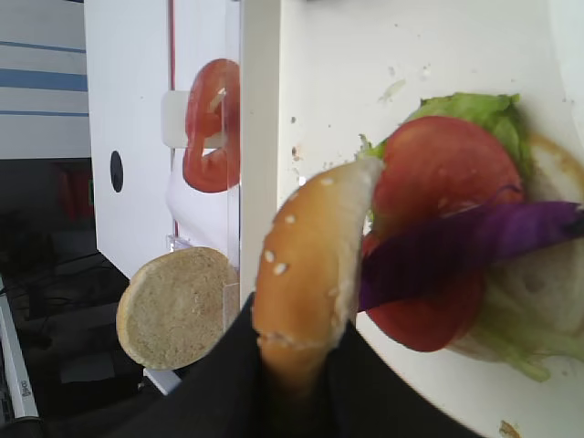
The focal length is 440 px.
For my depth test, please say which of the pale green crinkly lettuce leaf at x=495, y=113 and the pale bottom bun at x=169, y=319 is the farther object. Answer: pale bottom bun
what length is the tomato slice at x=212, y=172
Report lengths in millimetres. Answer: 90
